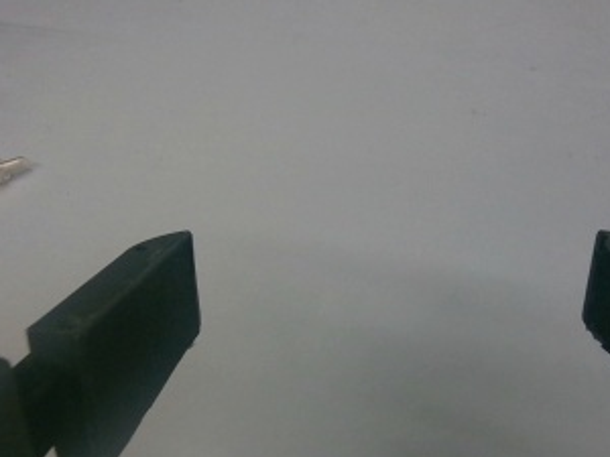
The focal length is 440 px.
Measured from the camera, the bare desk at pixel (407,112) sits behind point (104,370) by 6.5 inches.
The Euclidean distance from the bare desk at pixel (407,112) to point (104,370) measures 7.9 inches.
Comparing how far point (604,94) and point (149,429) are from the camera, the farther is point (604,94).
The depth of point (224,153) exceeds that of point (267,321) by 2.3 inches.
